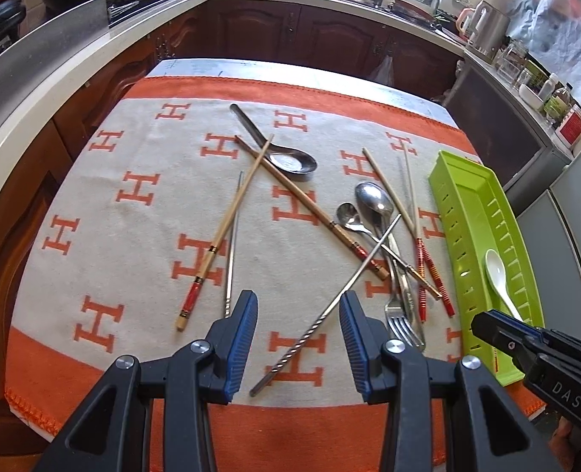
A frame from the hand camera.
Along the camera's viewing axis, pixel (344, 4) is 66 cm out.
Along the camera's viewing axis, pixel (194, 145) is 29 cm out.
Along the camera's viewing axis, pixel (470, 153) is 40 cm out.
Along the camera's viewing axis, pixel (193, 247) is 23 cm out.
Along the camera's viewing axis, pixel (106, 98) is 35 cm out.
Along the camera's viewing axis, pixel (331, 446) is 15 cm out.
